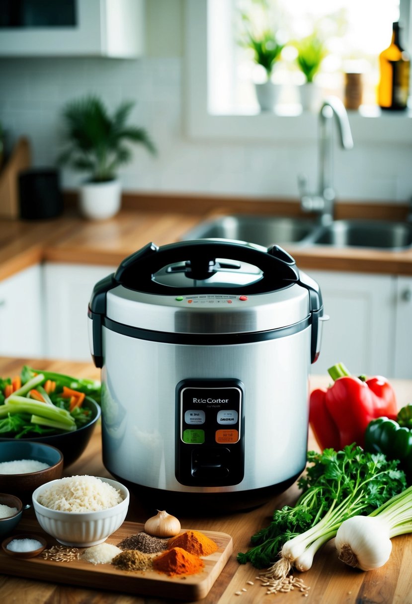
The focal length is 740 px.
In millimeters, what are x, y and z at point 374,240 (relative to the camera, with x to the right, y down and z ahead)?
(646, -235, 2840)

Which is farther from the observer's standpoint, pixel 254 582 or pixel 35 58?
pixel 35 58

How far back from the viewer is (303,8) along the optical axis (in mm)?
2943

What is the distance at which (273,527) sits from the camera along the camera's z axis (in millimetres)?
945

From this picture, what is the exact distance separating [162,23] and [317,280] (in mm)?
1286

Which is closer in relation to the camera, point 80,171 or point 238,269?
point 238,269

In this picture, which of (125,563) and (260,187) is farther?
(260,187)

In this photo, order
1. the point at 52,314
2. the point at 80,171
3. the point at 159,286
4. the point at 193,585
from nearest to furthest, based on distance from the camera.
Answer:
the point at 193,585 → the point at 159,286 → the point at 52,314 → the point at 80,171

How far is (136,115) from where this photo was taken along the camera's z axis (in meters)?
3.08

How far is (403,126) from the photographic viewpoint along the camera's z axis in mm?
2799

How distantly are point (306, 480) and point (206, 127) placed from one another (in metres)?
2.19

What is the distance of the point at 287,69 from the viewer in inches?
119

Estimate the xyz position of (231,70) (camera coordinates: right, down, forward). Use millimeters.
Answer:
(108, -968, 3109)

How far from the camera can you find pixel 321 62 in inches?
118

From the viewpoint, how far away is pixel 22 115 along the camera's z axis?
10.5 feet

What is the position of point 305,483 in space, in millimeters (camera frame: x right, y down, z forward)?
(138, 252, 1031)

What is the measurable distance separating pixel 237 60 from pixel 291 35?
0.83 ft

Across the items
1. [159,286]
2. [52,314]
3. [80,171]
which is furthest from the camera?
[80,171]

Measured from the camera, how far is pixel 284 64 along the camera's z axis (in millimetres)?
3023

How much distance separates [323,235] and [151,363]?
76.5 inches

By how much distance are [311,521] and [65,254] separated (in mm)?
1751

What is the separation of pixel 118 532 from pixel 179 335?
10.3 inches

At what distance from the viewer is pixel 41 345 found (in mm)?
2648
